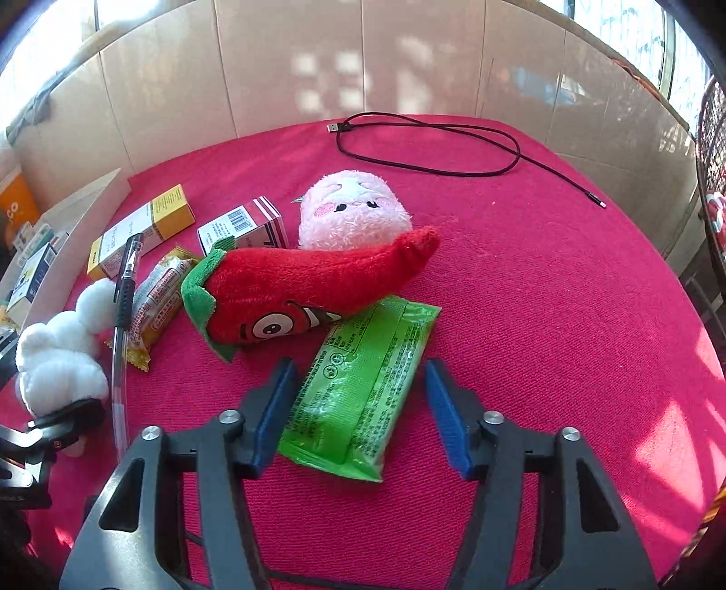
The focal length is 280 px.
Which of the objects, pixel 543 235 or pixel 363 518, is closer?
pixel 363 518

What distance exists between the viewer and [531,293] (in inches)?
5.90

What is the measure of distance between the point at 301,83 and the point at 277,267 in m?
0.356

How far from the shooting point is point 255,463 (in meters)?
0.061

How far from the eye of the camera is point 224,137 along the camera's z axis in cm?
33.9

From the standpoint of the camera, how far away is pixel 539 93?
0.341 meters

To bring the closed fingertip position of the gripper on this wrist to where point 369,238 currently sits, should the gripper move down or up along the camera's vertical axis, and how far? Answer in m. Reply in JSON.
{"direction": "up", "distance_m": 0.065}

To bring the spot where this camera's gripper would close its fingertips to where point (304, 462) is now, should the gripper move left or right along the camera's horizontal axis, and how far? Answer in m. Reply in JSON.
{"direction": "left", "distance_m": 0.023}

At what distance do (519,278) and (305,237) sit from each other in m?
0.133

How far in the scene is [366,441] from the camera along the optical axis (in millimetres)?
95

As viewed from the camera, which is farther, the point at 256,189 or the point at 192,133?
the point at 192,133

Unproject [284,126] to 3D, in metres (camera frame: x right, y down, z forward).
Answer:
(-0.113, -0.254, 0.353)

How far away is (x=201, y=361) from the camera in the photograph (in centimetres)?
13.1

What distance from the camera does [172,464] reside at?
0.191 ft

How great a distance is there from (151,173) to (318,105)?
0.279 metres

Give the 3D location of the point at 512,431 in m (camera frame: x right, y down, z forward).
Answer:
(0.046, 0.040, 0.067)

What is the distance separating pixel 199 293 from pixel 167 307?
2.54 inches

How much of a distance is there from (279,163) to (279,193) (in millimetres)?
68

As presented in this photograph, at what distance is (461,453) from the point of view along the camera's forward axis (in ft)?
0.227

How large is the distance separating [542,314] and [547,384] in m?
0.044

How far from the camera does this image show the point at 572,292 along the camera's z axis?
0.487 feet

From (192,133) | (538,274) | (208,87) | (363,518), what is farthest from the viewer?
(192,133)

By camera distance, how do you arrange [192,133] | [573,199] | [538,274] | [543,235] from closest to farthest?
[538,274]
[543,235]
[573,199]
[192,133]

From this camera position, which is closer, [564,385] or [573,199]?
[564,385]

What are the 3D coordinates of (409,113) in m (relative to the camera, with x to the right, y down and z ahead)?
(0.080, -0.291, 0.372)

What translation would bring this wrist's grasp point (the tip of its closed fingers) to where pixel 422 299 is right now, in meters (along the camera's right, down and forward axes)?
(0.033, -0.035, 0.022)

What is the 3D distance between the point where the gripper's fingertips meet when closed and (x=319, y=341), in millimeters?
26
